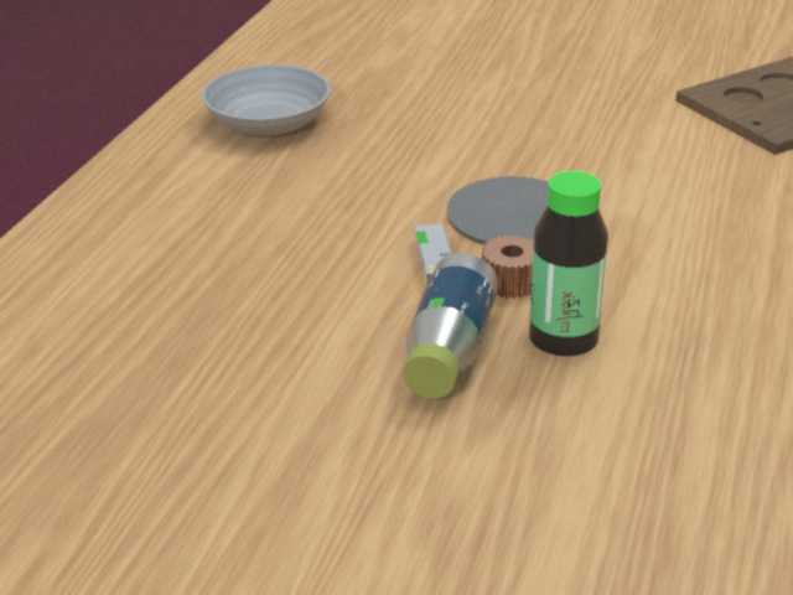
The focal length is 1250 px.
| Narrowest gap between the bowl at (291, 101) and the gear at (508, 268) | 9.1 inches |
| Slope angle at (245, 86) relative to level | 52 deg |
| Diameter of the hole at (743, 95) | 1.3 inches |
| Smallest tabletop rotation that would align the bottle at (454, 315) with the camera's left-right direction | 76 deg |
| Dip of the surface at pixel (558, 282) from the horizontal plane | 90 deg |
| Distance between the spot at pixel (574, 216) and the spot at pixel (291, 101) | 15.9 inches |
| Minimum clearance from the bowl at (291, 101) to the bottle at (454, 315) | 9.7 inches |
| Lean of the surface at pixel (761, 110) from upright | 90 deg |
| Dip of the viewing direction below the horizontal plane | 34 deg |
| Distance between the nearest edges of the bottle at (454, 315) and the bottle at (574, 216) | 0.9 inches |
